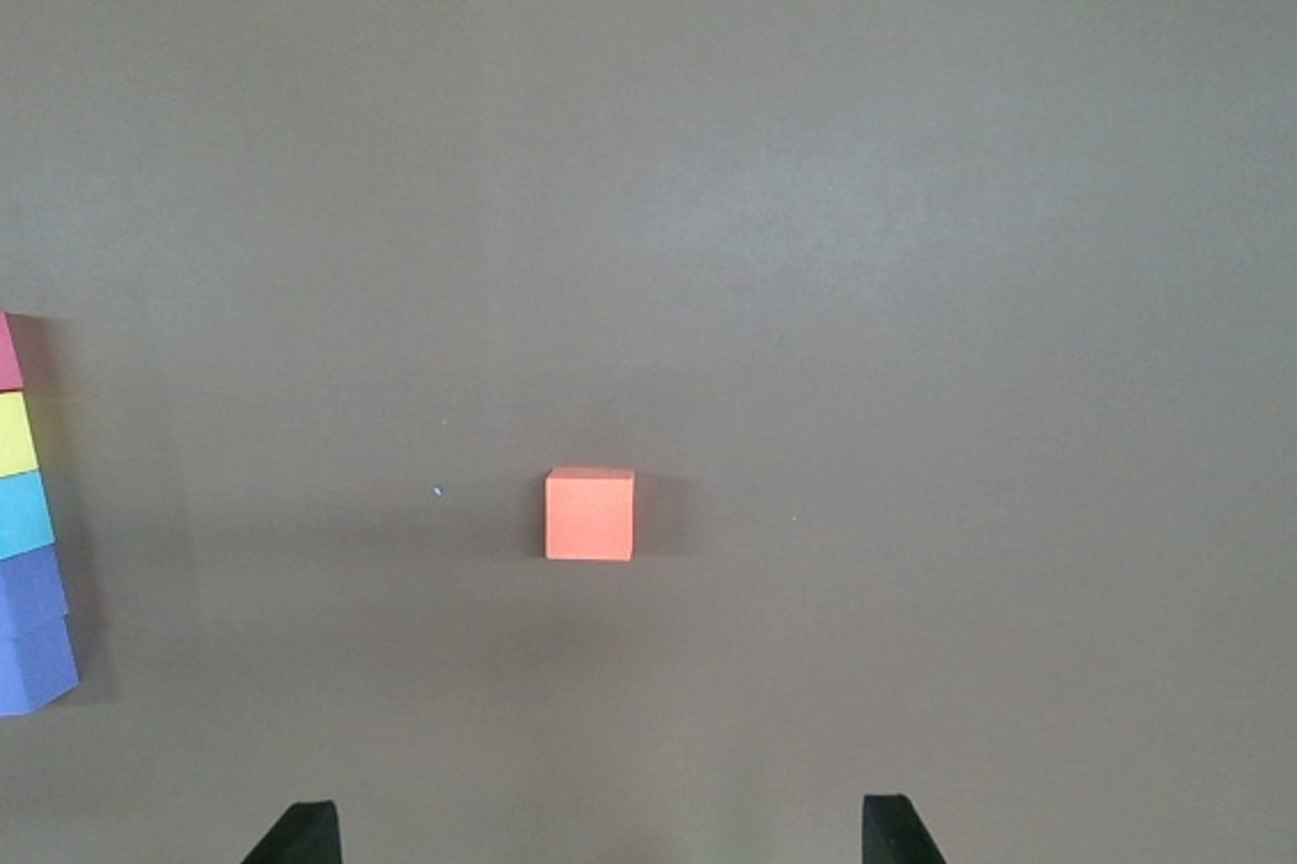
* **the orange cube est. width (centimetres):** 6.1
